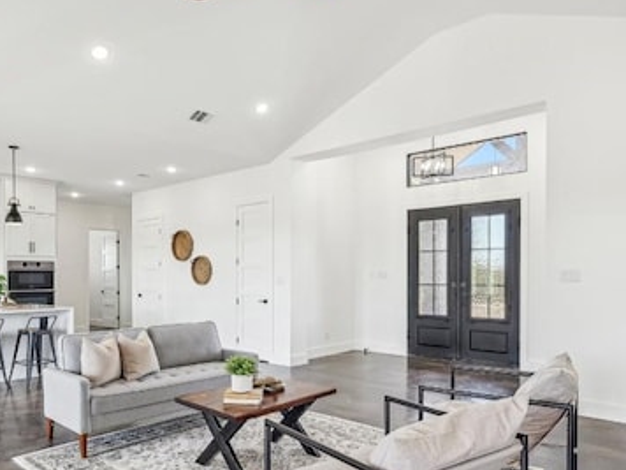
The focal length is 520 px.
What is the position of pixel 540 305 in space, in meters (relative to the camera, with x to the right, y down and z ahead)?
(2.93, 0.93, 6.88)

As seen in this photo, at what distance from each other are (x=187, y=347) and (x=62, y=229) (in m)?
7.07

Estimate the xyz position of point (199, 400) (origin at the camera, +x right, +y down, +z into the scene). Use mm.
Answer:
(-764, 1111, 3404)

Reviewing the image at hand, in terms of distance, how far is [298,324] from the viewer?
7110mm

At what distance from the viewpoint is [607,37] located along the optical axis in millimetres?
4800

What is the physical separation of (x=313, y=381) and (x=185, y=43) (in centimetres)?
387

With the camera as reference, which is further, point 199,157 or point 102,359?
point 199,157

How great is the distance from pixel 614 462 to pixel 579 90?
313cm

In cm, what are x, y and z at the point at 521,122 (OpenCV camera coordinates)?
(277, -148, 731)

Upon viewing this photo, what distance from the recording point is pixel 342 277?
8.52m

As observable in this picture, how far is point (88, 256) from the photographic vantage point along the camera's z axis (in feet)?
35.7

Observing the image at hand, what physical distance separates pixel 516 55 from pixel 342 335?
482cm

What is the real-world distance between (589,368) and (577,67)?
8.79ft

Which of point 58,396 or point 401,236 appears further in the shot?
point 401,236

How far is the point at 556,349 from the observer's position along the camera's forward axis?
4.97 m

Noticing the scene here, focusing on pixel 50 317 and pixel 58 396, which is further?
pixel 50 317

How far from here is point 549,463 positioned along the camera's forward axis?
3.52 meters

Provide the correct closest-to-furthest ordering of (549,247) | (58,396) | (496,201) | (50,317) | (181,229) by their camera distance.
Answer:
1. (58,396)
2. (549,247)
3. (50,317)
4. (496,201)
5. (181,229)

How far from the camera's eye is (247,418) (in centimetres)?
311

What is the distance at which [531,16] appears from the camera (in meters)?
5.07

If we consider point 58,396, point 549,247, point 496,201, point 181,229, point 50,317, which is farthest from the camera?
point 181,229

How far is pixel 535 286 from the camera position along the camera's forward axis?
7.03 m

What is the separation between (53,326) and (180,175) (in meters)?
3.07
